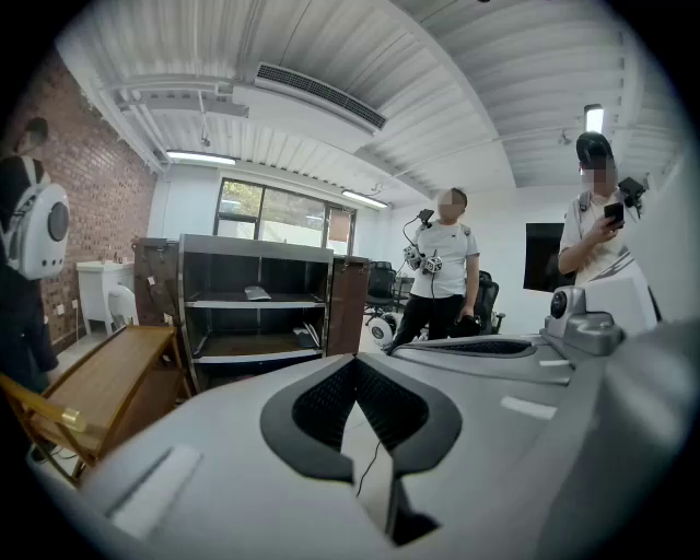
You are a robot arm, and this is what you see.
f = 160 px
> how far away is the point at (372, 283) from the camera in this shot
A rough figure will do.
10 feet
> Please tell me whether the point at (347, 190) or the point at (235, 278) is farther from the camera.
the point at (347, 190)
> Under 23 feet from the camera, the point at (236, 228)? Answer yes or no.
yes
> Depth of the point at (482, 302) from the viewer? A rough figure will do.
5 feet
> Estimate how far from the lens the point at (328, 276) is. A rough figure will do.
3 feet
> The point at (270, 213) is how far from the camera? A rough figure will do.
12 feet
